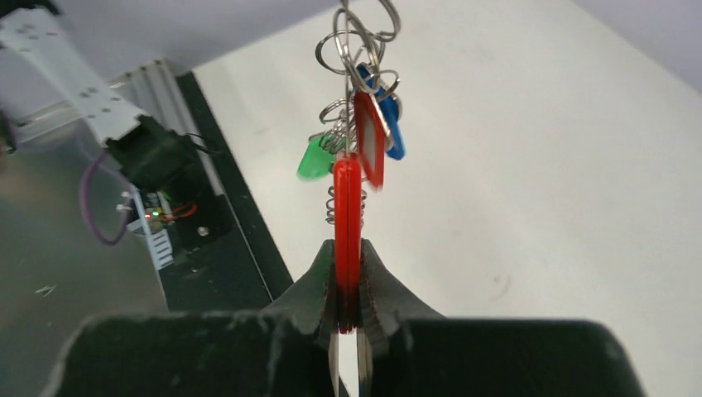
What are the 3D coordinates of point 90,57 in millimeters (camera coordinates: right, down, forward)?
(-465, -257, 630)

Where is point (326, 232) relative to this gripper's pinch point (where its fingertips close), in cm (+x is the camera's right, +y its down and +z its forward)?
(-3.5, 2.7, 36.1)

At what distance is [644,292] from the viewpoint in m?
0.445

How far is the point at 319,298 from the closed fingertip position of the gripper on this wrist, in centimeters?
6.6

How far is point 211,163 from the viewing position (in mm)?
577

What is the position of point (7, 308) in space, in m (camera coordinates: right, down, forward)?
(-0.482, 0.151, 0.497)

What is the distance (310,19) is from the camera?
2.324 feet

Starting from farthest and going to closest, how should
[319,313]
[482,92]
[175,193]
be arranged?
[482,92], [175,193], [319,313]

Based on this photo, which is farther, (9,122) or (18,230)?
(9,122)

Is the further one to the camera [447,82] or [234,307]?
[447,82]

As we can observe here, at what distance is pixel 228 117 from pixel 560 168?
538mm

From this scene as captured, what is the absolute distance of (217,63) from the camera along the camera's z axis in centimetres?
67.4

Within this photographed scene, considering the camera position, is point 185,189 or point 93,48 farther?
point 93,48

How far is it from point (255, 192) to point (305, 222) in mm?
96

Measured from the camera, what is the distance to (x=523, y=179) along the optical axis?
1.716 ft

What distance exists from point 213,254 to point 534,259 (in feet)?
1.444

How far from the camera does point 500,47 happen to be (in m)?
0.638

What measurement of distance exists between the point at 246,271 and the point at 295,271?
70 millimetres

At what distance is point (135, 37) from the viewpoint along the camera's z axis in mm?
638

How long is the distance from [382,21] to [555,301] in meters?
0.570

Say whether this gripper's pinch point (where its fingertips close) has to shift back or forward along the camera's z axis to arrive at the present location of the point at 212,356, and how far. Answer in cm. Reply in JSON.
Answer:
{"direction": "back", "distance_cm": 11.9}

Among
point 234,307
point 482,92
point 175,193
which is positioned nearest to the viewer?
point 234,307

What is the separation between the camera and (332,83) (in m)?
0.630

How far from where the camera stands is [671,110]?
55.5cm

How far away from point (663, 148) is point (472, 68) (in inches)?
12.30

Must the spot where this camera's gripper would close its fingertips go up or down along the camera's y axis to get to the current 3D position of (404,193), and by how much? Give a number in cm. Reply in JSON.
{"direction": "up", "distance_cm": 3.0}

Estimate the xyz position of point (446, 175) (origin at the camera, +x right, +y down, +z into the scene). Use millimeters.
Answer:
(142, -39, 535)
